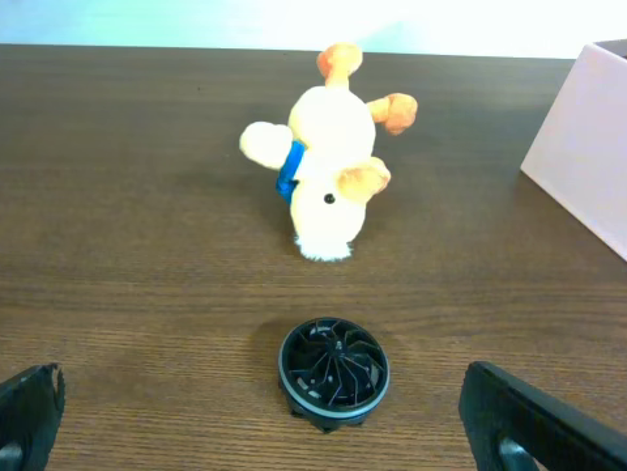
(1) If the gripper fingers can only open to 2.8 cm, is the small black round toy narrow enough to fit between them? Yes or no?
Solution: no
(2) Toward the plush duck, does the small black round toy need to move up or down in the image?
Solution: up
